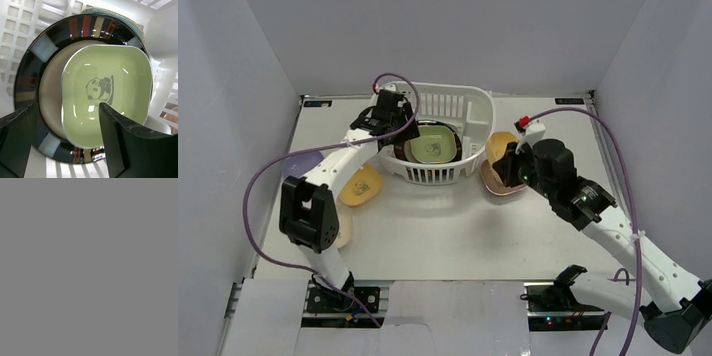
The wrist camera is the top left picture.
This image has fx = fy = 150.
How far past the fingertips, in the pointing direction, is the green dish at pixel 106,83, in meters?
0.07 meters
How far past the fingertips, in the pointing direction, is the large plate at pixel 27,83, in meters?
0.04 meters
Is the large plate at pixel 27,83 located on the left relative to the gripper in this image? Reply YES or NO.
YES
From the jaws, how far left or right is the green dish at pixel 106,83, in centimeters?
right 6 centimeters
